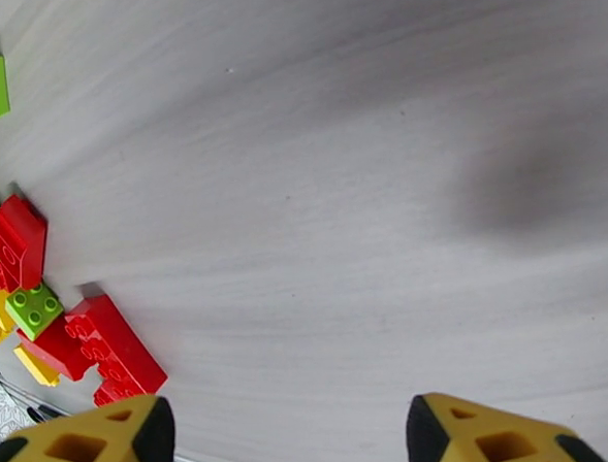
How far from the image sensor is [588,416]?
135 mm

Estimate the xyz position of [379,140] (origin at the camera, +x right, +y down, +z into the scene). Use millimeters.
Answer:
(21, -25, 117)

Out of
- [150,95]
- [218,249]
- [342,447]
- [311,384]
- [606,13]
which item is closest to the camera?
[606,13]

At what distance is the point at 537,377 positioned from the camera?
13.6 cm

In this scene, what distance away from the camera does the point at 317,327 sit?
164mm

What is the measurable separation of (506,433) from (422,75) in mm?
86

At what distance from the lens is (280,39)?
0.368ft

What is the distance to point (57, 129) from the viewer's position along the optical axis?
17.0cm

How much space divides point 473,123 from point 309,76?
4.6 cm

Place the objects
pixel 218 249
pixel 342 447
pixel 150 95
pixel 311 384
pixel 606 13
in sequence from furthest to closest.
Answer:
pixel 342 447 → pixel 311 384 → pixel 218 249 → pixel 150 95 → pixel 606 13

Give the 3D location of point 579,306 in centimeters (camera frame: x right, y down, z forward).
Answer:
(8.8, 2.6, 11.6)

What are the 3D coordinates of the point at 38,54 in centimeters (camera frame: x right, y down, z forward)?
(-11.7, -7.6, 15.2)

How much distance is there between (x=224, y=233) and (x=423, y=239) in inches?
2.83

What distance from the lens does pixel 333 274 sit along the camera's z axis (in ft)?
0.486

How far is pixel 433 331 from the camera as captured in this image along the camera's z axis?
0.144 metres

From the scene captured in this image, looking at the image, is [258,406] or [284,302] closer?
[284,302]

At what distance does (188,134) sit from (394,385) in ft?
0.405

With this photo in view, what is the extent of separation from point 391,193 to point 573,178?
0.053 metres

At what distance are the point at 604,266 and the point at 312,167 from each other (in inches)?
3.79

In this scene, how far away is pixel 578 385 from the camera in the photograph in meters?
0.130

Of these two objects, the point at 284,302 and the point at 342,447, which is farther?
the point at 342,447

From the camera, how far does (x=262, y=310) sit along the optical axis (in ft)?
0.564

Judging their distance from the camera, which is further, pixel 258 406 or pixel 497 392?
pixel 258 406
